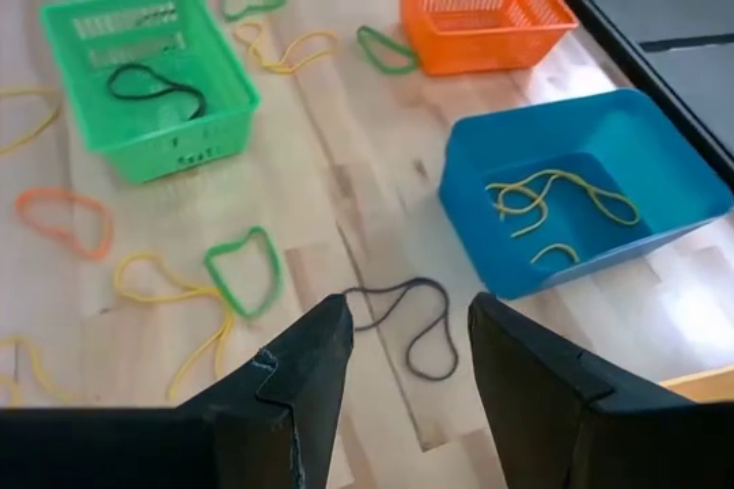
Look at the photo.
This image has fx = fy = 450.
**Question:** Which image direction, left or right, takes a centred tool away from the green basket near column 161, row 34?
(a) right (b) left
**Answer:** (a) right

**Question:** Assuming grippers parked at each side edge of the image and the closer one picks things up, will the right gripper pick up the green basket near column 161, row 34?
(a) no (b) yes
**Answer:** (a) no

